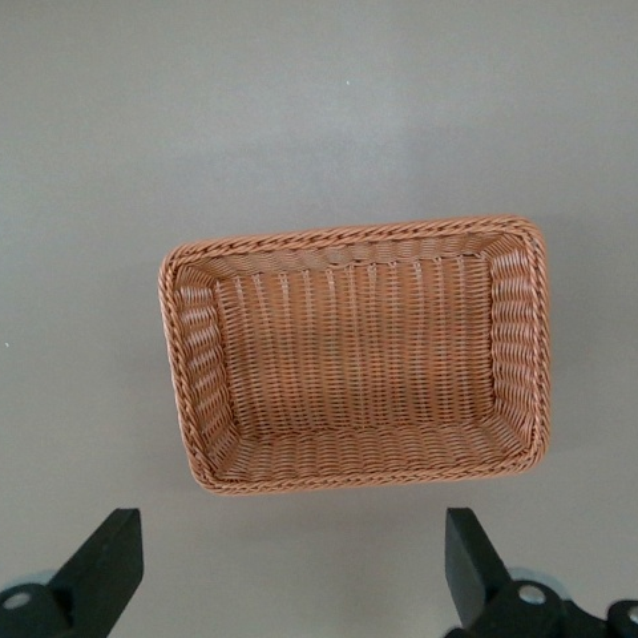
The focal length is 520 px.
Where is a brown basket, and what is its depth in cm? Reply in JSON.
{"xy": [354, 355], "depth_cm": 52.4}
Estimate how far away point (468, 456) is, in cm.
49.2
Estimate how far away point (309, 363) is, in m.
0.53
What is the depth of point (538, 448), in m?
0.47
